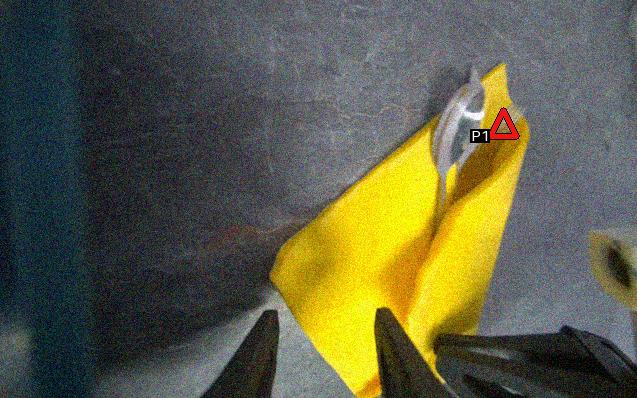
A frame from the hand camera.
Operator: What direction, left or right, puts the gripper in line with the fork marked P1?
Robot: Right.
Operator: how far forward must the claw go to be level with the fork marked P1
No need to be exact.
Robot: 9 cm.
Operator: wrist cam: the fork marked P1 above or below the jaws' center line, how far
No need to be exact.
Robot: 6 cm up.
